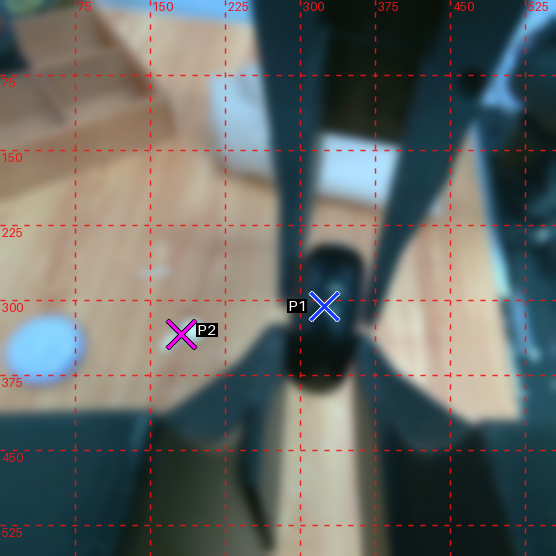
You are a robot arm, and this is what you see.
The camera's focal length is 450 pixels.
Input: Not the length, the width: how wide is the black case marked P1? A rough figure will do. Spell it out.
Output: twenty millimetres
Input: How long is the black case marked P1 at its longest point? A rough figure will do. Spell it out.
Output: forty-six millimetres
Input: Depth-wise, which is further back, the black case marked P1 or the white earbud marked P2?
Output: the white earbud
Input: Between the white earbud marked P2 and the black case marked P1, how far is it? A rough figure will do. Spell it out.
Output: two hundred thirty-six millimetres
